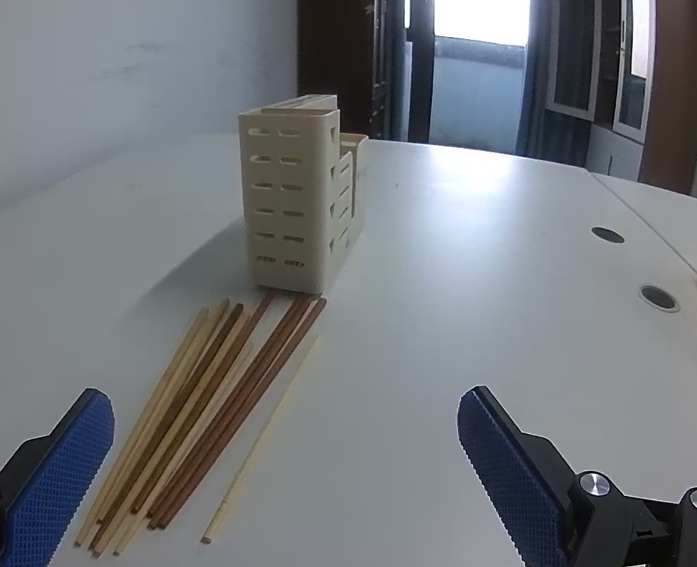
**Out of the surface at (435, 85) and the white table at (437, 311), which is closer in?**
The white table at (437, 311) is nearer.

**How far away does the cream slotted utensil holder at (295, 200) sit from the point where this was shot? Measure in inches.**
About 14.1 in.

**I need the actual distance from the white table at (437, 311) to the cream slotted utensil holder at (295, 200), not the on-screen one. Measure in inches.**
Estimated: 6.2 in.

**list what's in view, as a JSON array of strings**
["chopsticks", "slotted utensil holder", "table", "gripper fingers", "cabinets", "wall", "doorway"]

**distance from camera to the surface at (430, 405)? Measure in inches.**
Estimated at 11.2 in.

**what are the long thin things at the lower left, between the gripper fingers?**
wooden chopsticks

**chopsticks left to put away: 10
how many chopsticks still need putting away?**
There are 10 chopsticks left to put away.

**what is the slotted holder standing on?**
The slotted holder is standing on the white table.

